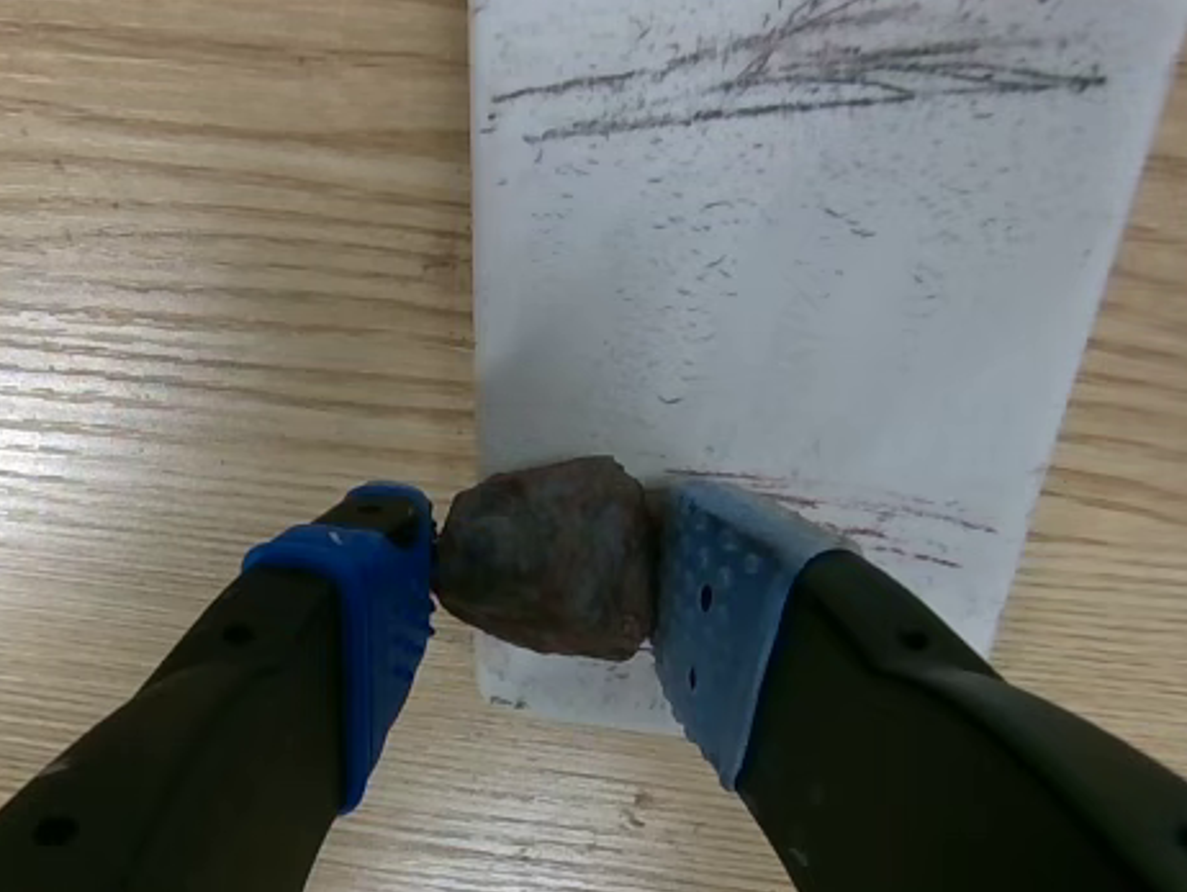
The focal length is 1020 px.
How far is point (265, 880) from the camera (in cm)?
10.0
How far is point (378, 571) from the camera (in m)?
0.118
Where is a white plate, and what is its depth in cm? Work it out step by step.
Position in the image: (838, 260)
Endpoints: (474, 276), (1106, 276)
Apparent span = 1106 − 474 = 632 px
Real span ≈ 6.0 cm
Depth = focal length × real span ÷ apparent span = 1020 × 6.0 ÷ 632 = 9.7 cm
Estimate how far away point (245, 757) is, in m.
0.092
